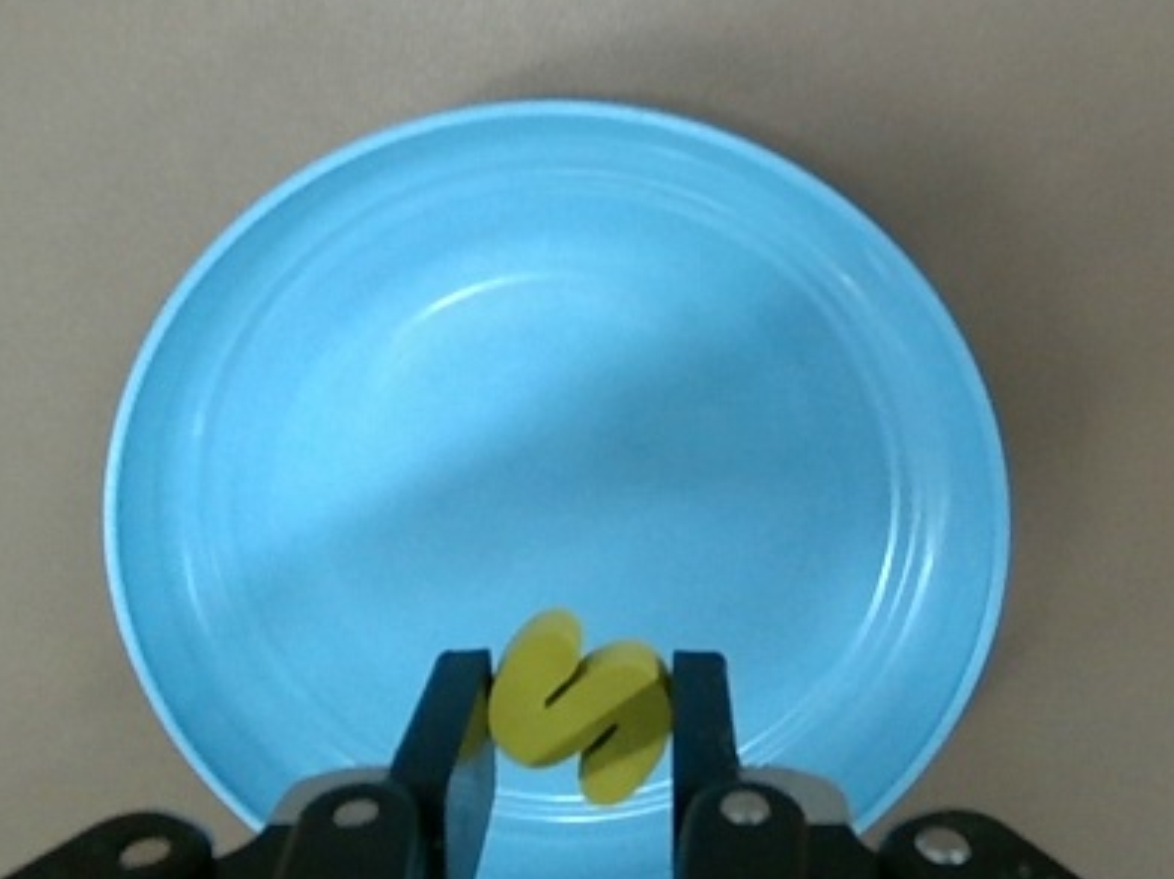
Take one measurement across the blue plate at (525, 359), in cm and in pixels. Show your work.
Physical span ≈ 19.0 cm
Opposite edges: (111, 463), (1002, 463)
Span in the image = 1002 − 111 = 891 px
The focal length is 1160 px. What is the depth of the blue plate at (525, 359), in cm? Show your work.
Distance from the camera = focal length × physical span / span in the image = 1160 × 19.0 / 891 = 24.7 cm
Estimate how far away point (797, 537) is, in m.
0.27
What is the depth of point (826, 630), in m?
0.27
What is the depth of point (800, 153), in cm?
25.7
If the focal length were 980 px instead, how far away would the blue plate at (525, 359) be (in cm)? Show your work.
Distance from the camera = focal length × physical span / span in the image = 980 × 19.0 / 891 = 20.9 cm
